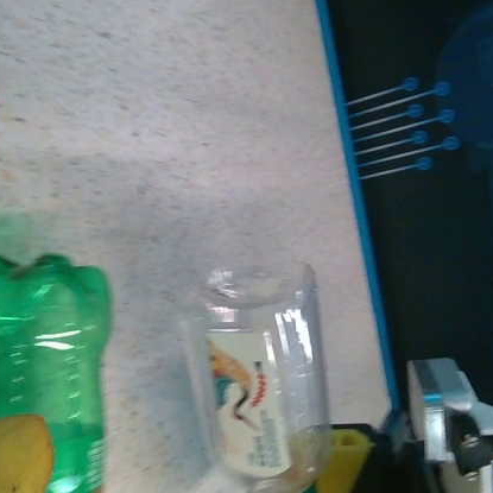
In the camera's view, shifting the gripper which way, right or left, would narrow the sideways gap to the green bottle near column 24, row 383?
Left
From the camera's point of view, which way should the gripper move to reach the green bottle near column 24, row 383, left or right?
Left
